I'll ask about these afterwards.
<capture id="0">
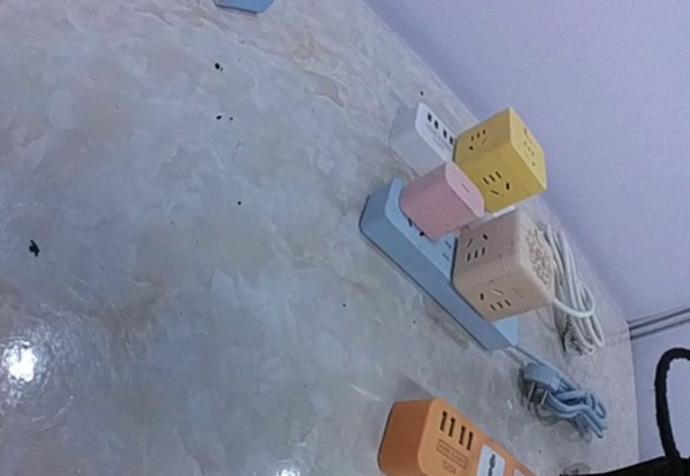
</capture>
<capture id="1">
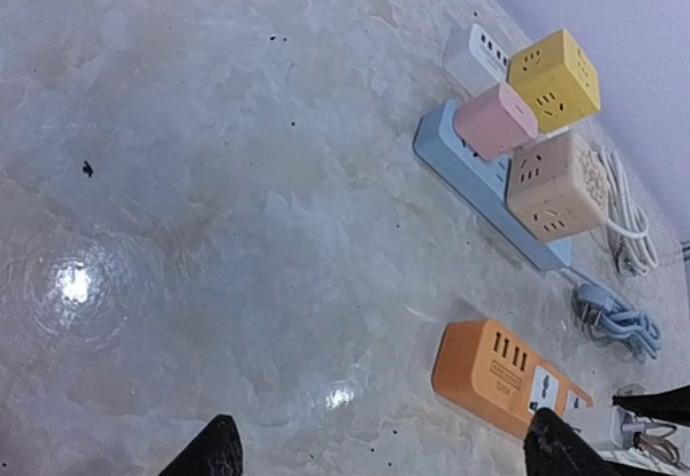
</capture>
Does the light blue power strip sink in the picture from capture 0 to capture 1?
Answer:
no
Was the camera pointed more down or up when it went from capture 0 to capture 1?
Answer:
down
